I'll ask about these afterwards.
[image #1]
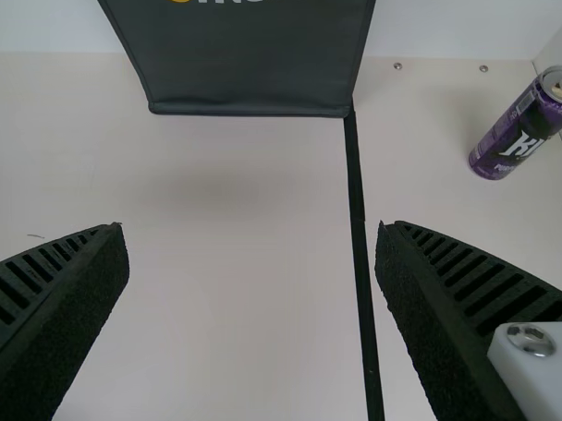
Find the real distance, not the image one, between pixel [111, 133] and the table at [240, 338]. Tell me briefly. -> The distance of pixel [111, 133] from the table at [240, 338] is about 34.4 cm.
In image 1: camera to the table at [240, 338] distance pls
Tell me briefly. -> The camera is separated from the table at [240, 338] by 40.7 cm.
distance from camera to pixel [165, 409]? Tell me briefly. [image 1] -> Looking through the camera, pixel [165, 409] is about 37.7 cm away.
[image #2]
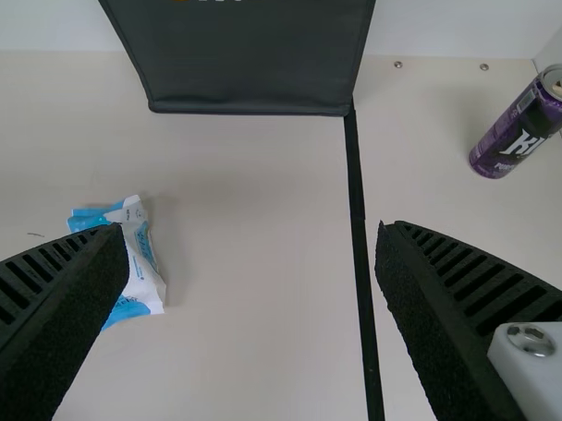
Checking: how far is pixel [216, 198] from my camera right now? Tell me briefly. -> In this image, the depth of pixel [216, 198] is roughly 47.9 cm.
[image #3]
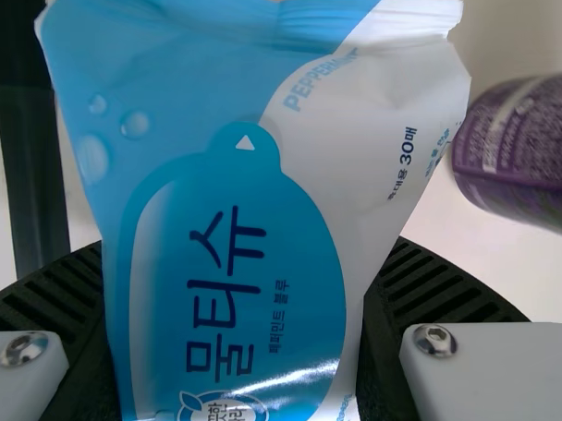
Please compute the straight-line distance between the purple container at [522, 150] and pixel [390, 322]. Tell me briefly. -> Going straight from the purple container at [522, 150] to pixel [390, 322] covers 8.1 cm.
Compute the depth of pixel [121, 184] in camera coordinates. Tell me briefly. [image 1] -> The estimated depth of pixel [121, 184] from the camera is 48.6 cm.
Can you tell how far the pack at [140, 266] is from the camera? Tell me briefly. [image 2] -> Measured from the camera, the pack at [140, 266] is 39.4 cm away.
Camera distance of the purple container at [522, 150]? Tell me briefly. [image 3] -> The camera is separated from the purple container at [522, 150] by 11.5 cm.
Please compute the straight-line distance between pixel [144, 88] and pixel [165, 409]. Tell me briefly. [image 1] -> Pixel [144, 88] and pixel [165, 409] are 40.7 cm apart.
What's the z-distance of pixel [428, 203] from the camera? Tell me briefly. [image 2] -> Pixel [428, 203] appears at a camera distance of 48.2 cm.
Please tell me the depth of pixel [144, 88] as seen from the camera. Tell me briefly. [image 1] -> Pixel [144, 88] lies at roughly 50.4 cm from the camera.
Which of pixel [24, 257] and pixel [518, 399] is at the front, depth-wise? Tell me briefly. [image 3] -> Looking at pixel [24, 257] and pixel [518, 399], the camera sits closer to pixel [518, 399].
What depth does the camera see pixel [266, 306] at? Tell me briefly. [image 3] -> The estimated depth of pixel [266, 306] from the camera is 7.1 cm.
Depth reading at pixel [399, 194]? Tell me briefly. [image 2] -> Pixel [399, 194] has a depth from the camera of 48.7 cm.
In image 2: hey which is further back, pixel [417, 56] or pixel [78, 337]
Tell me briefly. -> Comparing pixel [78, 337] and pixel [417, 56], the more distant object is pixel [417, 56].
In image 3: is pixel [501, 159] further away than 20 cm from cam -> No
